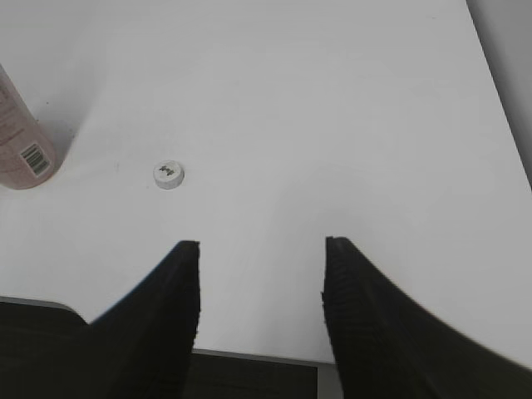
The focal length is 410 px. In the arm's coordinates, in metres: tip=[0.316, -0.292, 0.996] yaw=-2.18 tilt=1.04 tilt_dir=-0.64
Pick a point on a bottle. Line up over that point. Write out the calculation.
Bottle: pixel (27, 151)
Where the gripper would land: (243, 392)
Offset right in the picture ≈ -0.203 m
Offset up in the picture ≈ 0.200 m
Picture right, in the arm's axes = (cos(yaw), sin(yaw)) = (cos(-2.18), sin(-2.18)) = (-0.572, -0.820)
Picture up, in the arm's axes = (-sin(yaw), cos(yaw)) = (0.820, -0.572)
Move = offset right × picture right + offset up × picture up = -0.203 × (-0.572, -0.820) + 0.200 × (0.820, -0.572) = (0.280, 0.052) m
Goal = tip + move = (0.316, -0.292) + (0.280, 0.052) = (0.596, -0.240) m
Length of the move = √(0.280² + 0.052²) = 0.285 m
Lined up already (within 0.02 m)? 0.285 ≥ 0.02, so no
